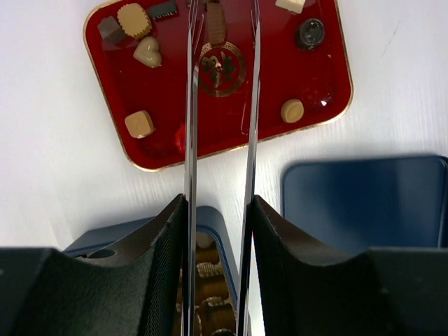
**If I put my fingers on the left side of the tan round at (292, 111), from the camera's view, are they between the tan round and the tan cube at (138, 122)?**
yes

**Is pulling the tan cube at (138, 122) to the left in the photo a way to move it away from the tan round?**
yes

